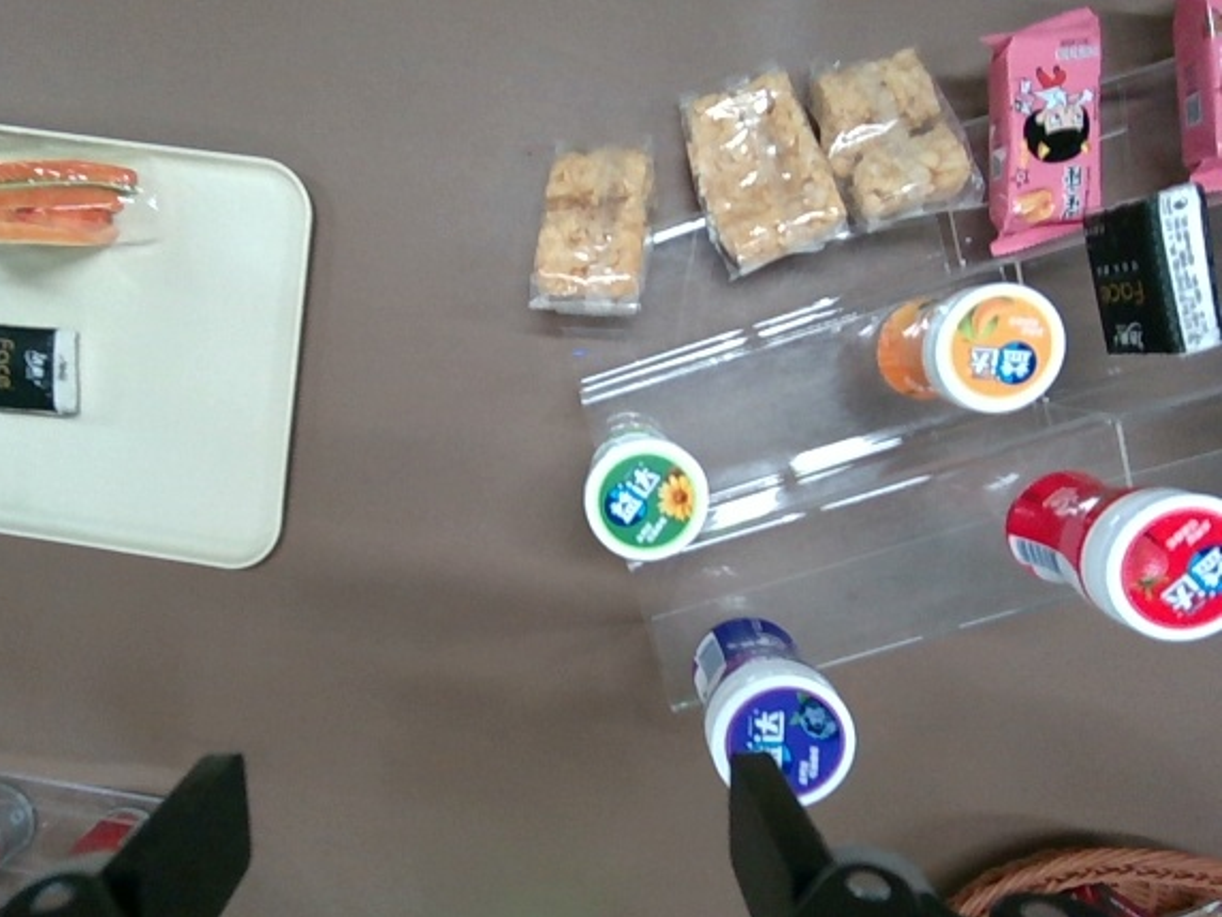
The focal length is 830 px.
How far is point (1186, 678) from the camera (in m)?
0.528
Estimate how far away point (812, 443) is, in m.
0.525
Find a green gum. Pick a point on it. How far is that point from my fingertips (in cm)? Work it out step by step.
Where the fingertips would meet: pixel (496, 761), depth ≈ 15.5 cm
Green gum: pixel (646, 496), depth ≈ 36.4 cm
Ahead = object depth − fingertip depth = 36.4 − 15.5 = 20.9 cm
Right of the fingertips ≈ 5.3 cm
Down from the fingertips ≈ -4.5 cm
Distance = √(ahead² + right² + down²) = √(20.9² + 5.3² + (-4.5)²) = 22.0 cm
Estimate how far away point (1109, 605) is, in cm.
29.9
